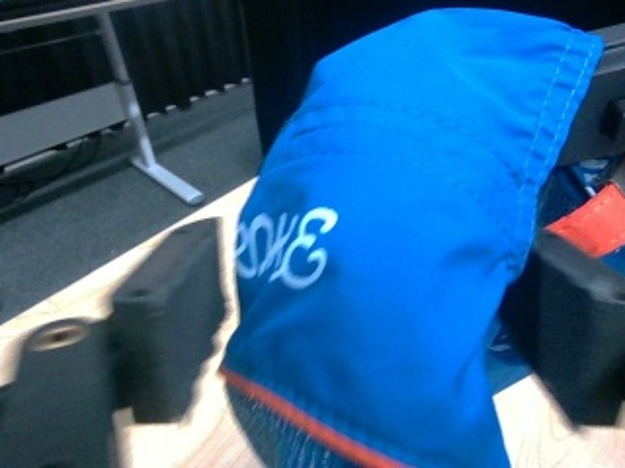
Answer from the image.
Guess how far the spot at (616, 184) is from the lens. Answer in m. approx. 0.10m
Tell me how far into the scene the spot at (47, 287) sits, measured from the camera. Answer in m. approx. 1.33m
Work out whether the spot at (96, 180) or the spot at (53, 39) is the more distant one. the spot at (96, 180)
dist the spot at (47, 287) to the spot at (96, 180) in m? approx. 0.63m
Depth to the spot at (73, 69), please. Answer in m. approx. 1.67m
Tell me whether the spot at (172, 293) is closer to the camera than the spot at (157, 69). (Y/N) Y
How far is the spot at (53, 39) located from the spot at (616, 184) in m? approx. 1.93m
